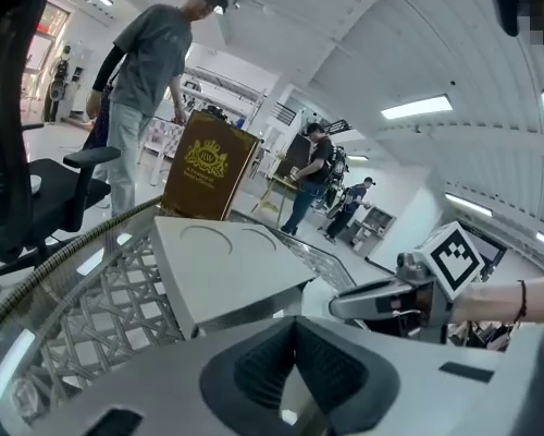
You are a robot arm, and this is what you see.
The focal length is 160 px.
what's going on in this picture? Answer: a gripper camera looks across a glass-topped woven table with boxes on it, in a bright workshop-like room with people standing around.
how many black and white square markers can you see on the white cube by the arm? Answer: just one
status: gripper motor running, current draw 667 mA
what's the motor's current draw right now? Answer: the gripper motor is drawing 667 mA.
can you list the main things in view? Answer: a brown box with gold print, a white box, a woven table, a black chair, a gripper, a hand-held device with a marker cube, people and ceiling lights
Of pixel (341,103) and the brown case at (205,164), which has the smaller depth? Tell me briefly. Answer: Closer: the brown case at (205,164)
